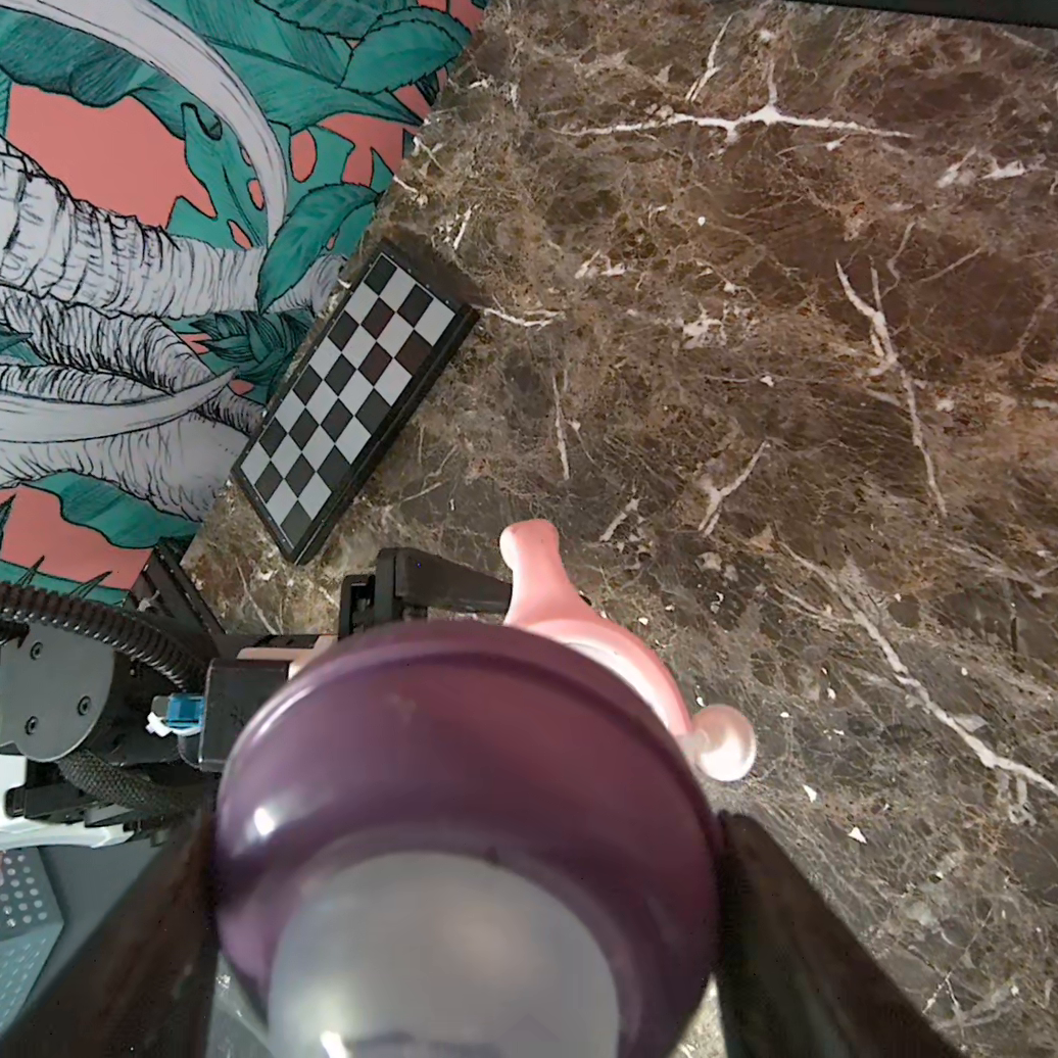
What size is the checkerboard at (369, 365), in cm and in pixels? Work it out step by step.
Real size ≈ 27.8 cm
Opposite edges: (263, 520), (434, 272)
Size in pixels = √((434 - 263)² + (520 - 272)²) = 301 px
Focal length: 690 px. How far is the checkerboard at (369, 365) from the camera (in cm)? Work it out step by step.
Depth = focal length · real size / size in pixels = 690 · 27.8 / 301 = 63.7 cm
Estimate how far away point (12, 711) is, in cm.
27.1
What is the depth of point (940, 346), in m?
0.415
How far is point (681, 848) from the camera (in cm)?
7.9
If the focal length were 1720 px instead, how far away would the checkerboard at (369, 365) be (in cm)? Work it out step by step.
Depth = focal length · real size / size in pixels = 1720 · 27.8 / 301 = 158.9 cm
